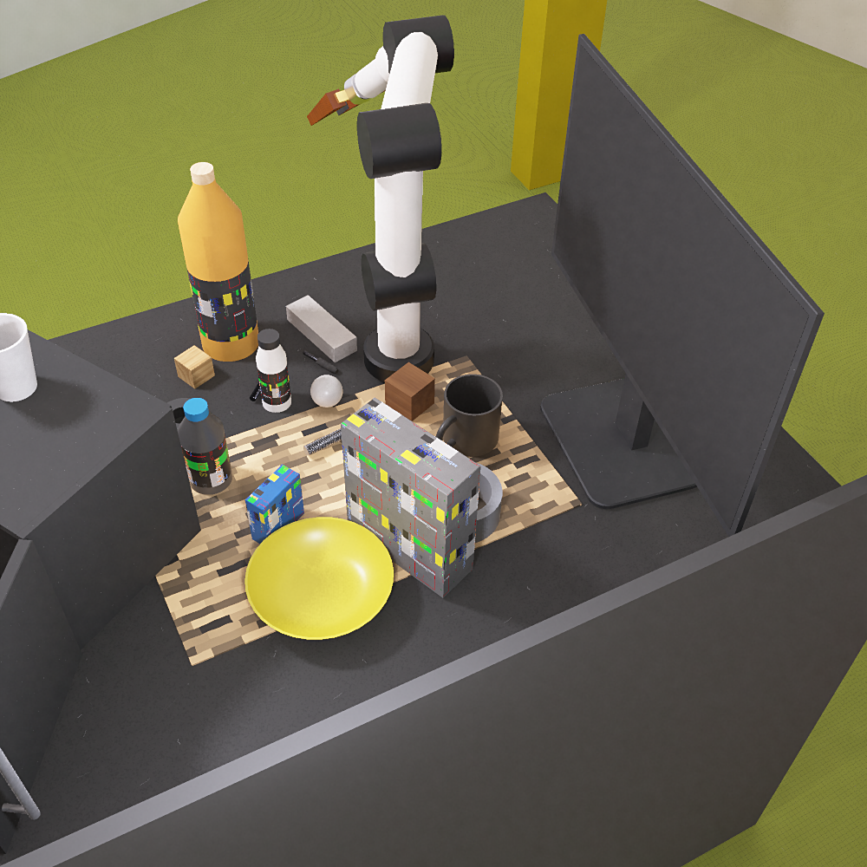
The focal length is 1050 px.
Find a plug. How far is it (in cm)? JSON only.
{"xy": [322, 362], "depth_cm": 157.8}
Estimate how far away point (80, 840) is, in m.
0.872
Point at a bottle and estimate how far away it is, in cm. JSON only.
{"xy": [272, 372], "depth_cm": 146.1}
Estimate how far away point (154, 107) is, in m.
3.749
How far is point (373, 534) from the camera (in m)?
1.324
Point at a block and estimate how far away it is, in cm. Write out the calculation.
Position in the image: (409, 391)
Edges: (388, 377), (431, 404)
Span in pixels = sqrt((431 - 388)^2 + (404 - 377)^2) = 51 px
Real span ≈ 7.5 cm
Distance from the camera = focal length * real span / span in pixels = 1050 * 7.5 / 51 = 154.4 cm
